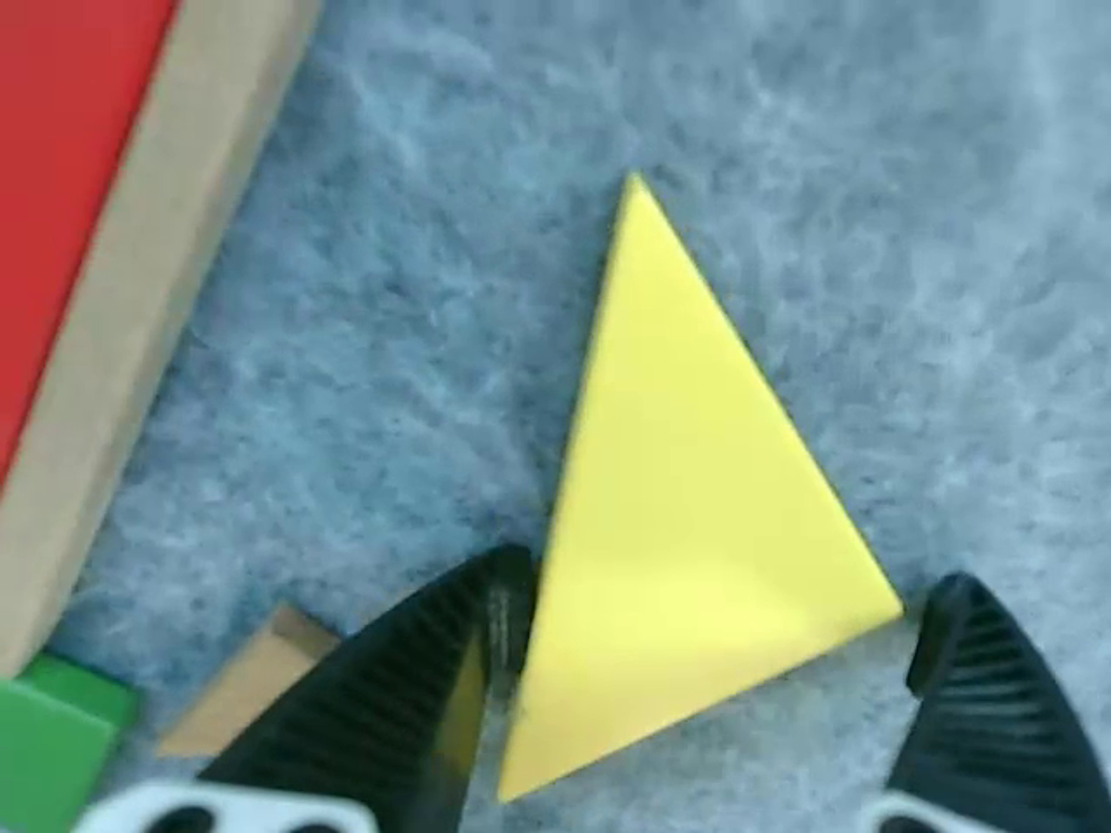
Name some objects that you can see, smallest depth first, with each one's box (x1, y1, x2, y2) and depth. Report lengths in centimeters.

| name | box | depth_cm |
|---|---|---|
| red wooden block | [0, 0, 175, 482] | 7.9 |
| yellow triangle block | [500, 175, 901, 800] | 10.4 |
| brown wooden block | [156, 604, 340, 757] | 11.5 |
| green block | [0, 654, 137, 833] | 12.0 |

